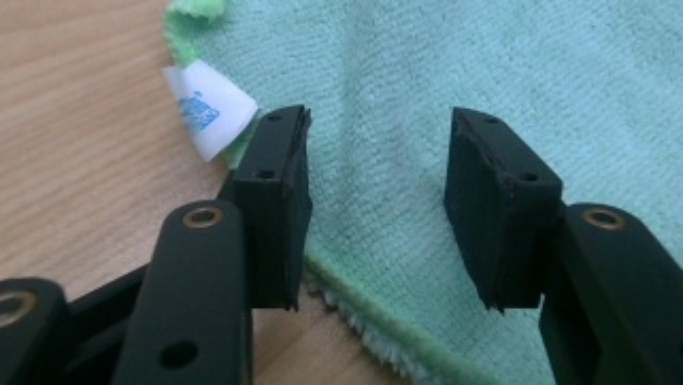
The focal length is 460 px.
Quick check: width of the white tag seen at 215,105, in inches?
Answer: 0.5in
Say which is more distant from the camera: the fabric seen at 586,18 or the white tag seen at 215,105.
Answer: The fabric
